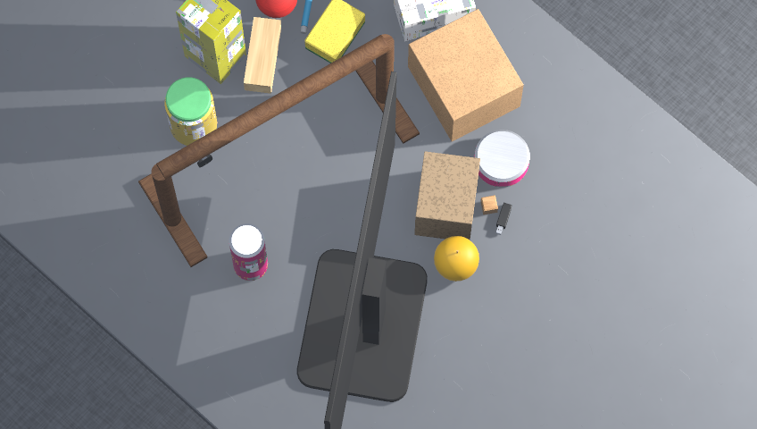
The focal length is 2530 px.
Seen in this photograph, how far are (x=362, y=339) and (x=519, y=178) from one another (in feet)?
1.159

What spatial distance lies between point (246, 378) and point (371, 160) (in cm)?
39.5

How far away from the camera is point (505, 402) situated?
3816mm

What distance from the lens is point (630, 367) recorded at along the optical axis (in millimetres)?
3833

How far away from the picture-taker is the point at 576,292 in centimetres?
386.7

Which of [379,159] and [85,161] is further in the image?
[85,161]

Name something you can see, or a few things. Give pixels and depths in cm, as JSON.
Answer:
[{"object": "monitor", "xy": [370, 306], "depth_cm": 362.8}, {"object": "cube", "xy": [489, 205], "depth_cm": 388.5}]

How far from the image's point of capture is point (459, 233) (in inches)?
151.77

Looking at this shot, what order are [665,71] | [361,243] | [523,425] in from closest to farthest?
[361,243] < [523,425] < [665,71]

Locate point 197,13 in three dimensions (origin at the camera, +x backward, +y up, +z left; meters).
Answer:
(-3.798, 0.300, 0.271)

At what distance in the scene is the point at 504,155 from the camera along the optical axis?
3.896 meters

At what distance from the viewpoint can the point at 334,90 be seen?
396.4cm

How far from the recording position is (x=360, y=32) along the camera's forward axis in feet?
13.100

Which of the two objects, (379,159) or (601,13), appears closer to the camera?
(379,159)

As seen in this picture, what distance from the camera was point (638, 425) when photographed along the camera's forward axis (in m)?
3.806

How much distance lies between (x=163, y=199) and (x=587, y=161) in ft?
2.195

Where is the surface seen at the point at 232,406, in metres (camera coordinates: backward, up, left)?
(-3.814, -0.288, 0.220)

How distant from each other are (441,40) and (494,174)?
0.725 feet
